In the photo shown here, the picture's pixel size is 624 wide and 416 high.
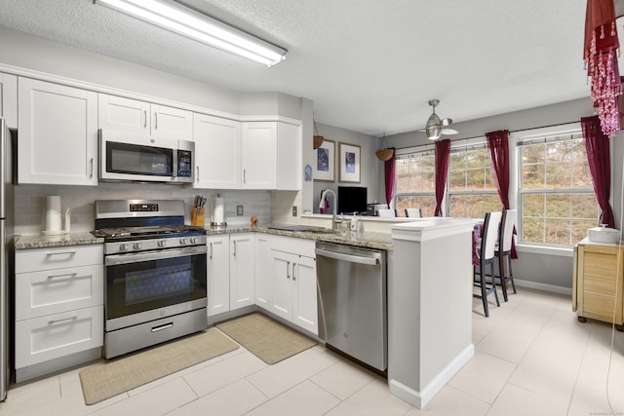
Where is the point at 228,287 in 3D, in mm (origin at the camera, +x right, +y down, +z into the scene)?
(-843, 808, 3061)

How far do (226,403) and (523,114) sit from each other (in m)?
5.04

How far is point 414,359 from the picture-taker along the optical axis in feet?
6.02

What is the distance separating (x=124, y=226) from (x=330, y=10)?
2586mm

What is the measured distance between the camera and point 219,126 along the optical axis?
10.9 ft

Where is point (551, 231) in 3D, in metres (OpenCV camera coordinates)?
(3.36, 0.33, 4.25)

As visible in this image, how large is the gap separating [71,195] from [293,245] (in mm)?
2035

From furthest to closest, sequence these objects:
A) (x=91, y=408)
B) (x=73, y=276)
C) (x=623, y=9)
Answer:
1. (x=73, y=276)
2. (x=91, y=408)
3. (x=623, y=9)

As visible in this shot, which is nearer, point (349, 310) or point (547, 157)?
point (349, 310)

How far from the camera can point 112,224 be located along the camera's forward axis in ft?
9.29

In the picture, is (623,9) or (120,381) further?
(120,381)

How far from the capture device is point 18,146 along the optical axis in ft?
7.39

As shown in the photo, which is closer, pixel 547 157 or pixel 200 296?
pixel 200 296

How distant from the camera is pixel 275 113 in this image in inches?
139

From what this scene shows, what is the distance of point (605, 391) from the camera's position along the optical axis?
1961 millimetres

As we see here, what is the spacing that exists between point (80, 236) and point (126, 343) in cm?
93

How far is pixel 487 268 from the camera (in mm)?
4402

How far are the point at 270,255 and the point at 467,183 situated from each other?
12.3 ft

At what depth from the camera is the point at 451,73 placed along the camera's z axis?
3.09 metres

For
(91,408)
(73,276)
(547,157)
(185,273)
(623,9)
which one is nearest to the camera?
(623,9)

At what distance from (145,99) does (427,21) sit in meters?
2.51

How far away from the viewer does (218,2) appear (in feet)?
6.51

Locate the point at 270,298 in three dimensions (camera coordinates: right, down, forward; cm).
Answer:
(-42, 92, 308)
